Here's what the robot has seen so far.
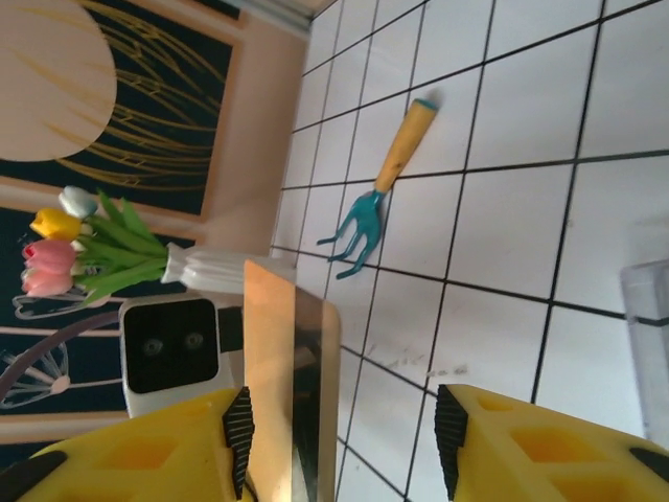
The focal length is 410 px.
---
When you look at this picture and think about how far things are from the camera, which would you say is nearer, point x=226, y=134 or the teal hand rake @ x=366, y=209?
teal hand rake @ x=366, y=209
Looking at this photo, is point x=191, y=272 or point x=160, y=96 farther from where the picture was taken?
point x=160, y=96
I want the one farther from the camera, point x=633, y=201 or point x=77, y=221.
point x=77, y=221
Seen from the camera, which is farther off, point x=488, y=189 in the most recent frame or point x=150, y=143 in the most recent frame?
point x=150, y=143 in the most recent frame
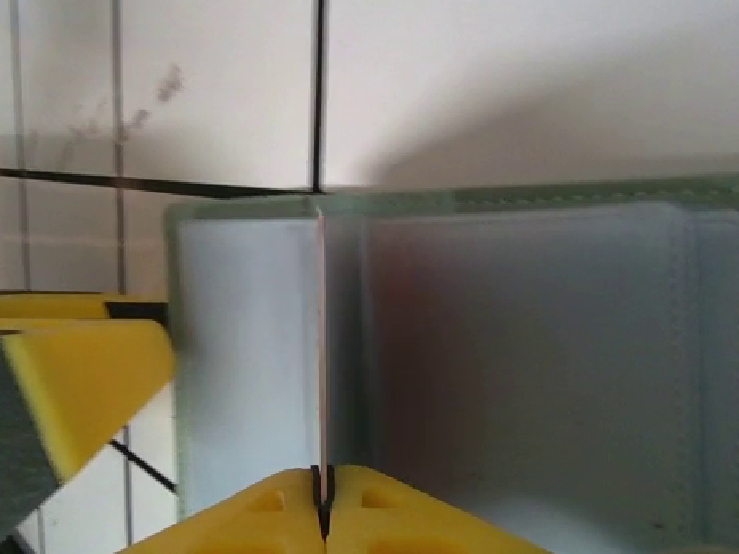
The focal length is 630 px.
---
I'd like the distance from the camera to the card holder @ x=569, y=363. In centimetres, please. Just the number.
10.4
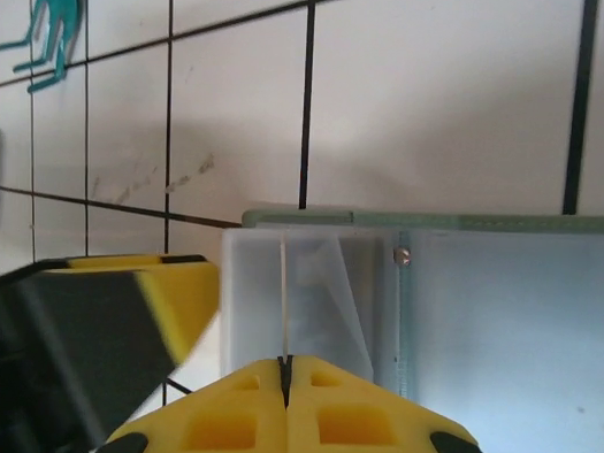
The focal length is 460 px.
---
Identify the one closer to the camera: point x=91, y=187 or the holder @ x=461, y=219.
holder @ x=461, y=219
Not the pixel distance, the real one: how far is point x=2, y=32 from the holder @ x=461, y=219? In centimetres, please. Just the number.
45.7
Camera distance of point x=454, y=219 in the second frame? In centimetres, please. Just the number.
11.8
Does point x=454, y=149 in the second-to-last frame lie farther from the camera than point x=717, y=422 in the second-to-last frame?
Yes
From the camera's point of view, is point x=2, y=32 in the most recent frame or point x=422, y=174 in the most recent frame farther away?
point x=2, y=32 in the most recent frame
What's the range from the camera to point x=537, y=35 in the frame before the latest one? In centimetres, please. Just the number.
10.5
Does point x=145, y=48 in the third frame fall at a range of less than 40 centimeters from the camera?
Yes
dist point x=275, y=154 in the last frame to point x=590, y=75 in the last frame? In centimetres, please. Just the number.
12.1
